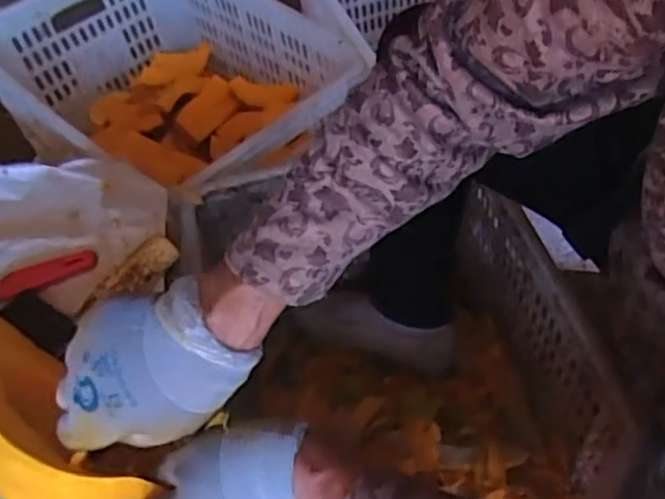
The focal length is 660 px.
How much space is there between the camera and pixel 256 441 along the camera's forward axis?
428 mm

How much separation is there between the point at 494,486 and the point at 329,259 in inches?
19.54

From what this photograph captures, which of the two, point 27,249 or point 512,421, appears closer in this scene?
point 27,249

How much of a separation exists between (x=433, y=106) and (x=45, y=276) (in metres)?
0.46

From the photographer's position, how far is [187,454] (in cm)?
43.7

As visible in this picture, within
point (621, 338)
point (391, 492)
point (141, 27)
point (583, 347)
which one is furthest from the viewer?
point (141, 27)

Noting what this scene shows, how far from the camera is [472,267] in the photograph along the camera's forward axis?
93.6 cm

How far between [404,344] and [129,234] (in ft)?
1.29

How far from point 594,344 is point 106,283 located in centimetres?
44.9

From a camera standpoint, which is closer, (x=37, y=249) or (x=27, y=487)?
(x=27, y=487)

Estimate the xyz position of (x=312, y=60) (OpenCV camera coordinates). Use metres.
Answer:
(-0.032, -0.317, 1.101)

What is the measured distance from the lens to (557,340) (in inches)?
27.77

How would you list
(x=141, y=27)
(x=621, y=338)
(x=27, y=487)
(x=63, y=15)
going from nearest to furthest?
(x=27, y=487), (x=621, y=338), (x=63, y=15), (x=141, y=27)

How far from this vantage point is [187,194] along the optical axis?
813 millimetres

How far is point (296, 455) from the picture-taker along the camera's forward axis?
0.43 meters

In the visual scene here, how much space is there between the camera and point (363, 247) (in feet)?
1.40

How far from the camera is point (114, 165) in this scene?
84.8 centimetres

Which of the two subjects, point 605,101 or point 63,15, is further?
point 63,15

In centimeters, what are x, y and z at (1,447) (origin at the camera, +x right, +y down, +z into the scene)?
(-19.7, 11.7, 45.1)

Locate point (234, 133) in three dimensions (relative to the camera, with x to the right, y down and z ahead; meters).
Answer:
(-0.162, -0.200, 1.151)

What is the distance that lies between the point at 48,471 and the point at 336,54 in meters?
0.75

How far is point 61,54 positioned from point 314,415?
839 millimetres

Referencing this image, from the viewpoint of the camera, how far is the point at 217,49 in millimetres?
1367
